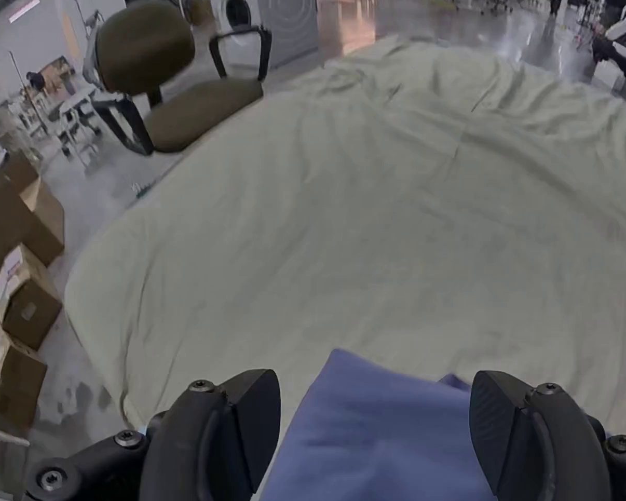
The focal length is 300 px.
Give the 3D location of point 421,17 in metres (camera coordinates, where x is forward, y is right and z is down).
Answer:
(3.011, 1.297, -3.199)

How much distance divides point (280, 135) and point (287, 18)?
196.9cm

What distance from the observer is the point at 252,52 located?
1909mm

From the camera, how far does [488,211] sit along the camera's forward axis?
31.1cm

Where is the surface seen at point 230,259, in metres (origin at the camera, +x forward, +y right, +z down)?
(0.337, -0.096, 0.011)

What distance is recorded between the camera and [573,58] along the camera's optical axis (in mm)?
1913

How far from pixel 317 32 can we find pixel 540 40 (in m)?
2.90

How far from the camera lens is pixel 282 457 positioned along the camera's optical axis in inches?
8.00

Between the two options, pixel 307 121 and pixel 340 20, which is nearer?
pixel 307 121

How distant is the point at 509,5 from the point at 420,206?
253.38 inches

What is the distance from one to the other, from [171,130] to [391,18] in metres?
3.82

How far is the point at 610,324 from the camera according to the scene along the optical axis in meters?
0.19

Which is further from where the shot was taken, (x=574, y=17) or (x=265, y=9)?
(x=574, y=17)

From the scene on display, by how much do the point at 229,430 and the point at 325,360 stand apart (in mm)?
187

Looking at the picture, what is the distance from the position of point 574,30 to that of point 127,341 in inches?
245.55

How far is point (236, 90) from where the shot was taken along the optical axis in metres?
0.89

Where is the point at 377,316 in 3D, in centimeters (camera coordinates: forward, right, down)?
(26.7, 5.8, 6.2)

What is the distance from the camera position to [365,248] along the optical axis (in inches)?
12.35

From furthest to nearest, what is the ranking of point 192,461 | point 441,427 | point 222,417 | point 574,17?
point 574,17 > point 441,427 > point 222,417 > point 192,461

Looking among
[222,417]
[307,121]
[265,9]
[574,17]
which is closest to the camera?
[222,417]

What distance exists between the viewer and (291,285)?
1.000 ft

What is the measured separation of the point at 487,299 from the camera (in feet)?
0.82

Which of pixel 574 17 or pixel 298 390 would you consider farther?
pixel 574 17
